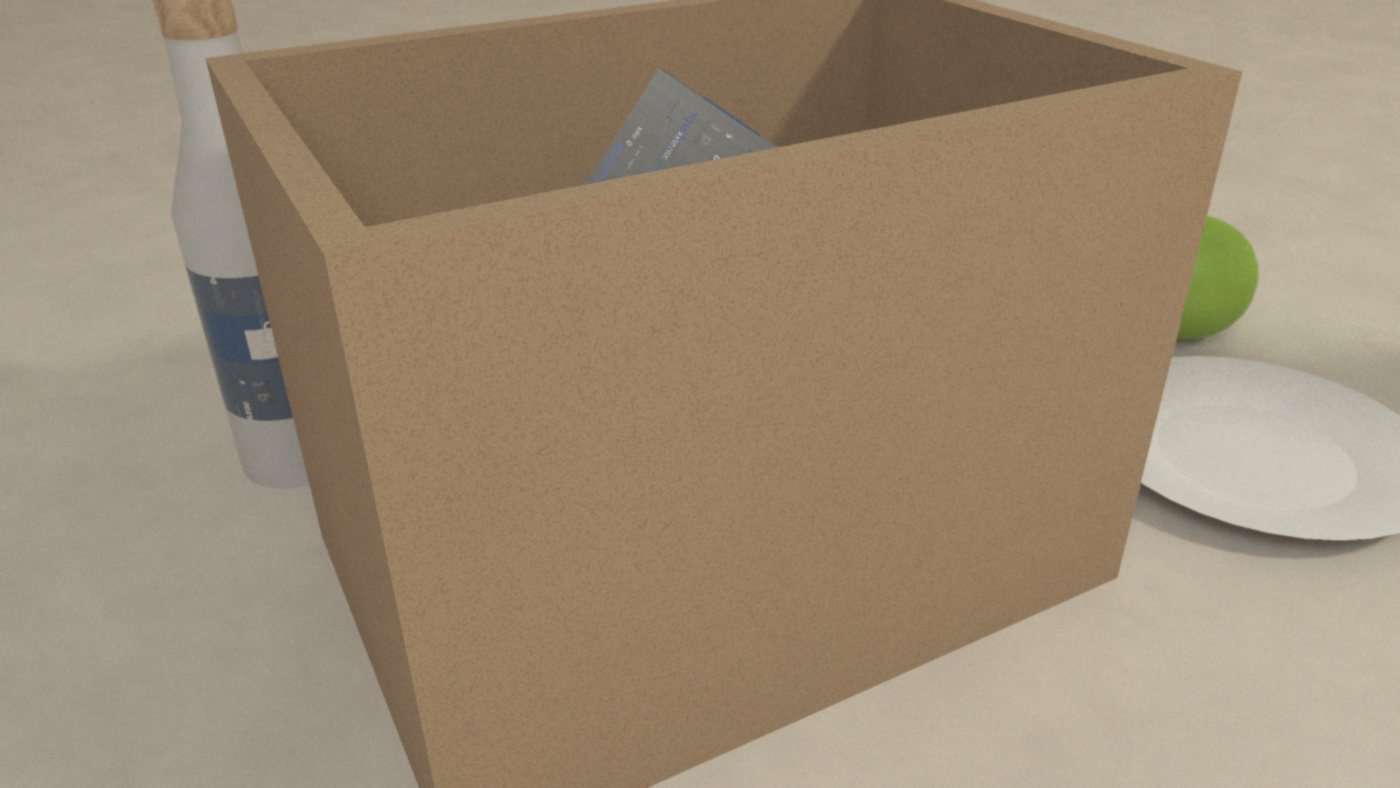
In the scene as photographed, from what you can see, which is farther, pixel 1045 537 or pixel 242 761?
pixel 1045 537

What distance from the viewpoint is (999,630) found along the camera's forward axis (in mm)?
448

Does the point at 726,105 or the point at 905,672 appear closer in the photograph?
the point at 905,672

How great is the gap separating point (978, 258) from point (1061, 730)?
18.5 centimetres

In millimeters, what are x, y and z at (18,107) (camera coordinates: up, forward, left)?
(292, 1107, 696)

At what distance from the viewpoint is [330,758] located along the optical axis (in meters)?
0.396

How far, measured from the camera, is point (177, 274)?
756 millimetres

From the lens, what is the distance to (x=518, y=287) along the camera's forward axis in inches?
10.52

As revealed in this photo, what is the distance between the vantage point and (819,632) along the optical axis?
15.35 inches

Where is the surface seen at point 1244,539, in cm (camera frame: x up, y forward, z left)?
(-6.7, 49.7, -24.9)

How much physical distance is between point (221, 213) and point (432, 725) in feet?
0.855

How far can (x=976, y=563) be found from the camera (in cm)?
41.8

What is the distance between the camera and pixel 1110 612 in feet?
1.498

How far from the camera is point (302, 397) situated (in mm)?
397

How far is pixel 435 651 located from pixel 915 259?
18.2 centimetres

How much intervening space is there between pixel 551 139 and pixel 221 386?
0.675 ft

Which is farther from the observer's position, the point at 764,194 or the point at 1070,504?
the point at 1070,504
